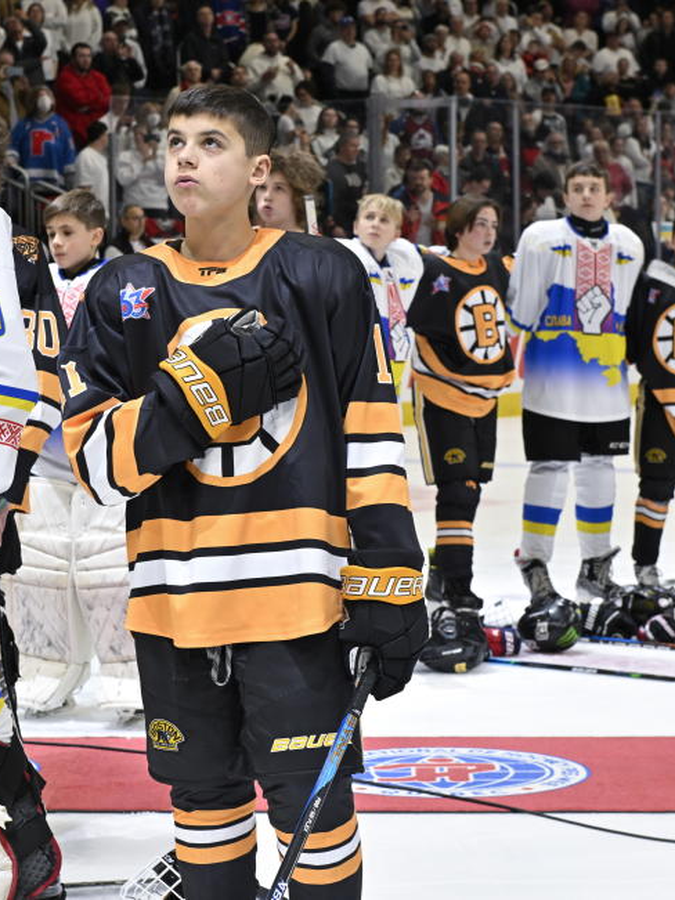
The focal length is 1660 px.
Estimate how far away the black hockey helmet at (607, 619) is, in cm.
582.0
